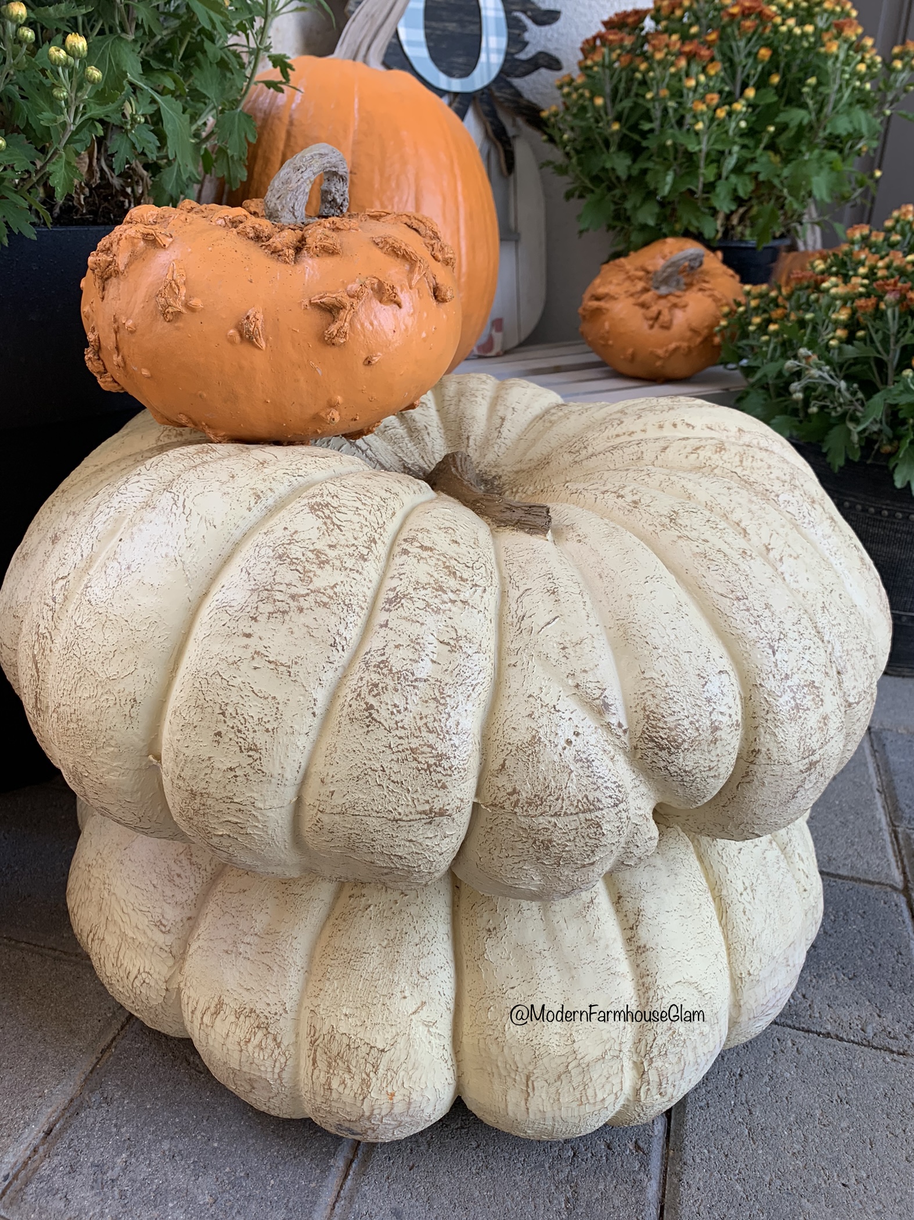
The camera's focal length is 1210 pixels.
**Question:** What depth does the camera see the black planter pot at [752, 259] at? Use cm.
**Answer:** 133.8

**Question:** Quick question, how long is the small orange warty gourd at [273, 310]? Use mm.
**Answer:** 198

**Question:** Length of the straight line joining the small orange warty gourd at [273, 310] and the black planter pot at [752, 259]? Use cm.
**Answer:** 86.4

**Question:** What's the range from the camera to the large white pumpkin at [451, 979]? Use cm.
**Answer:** 62.4

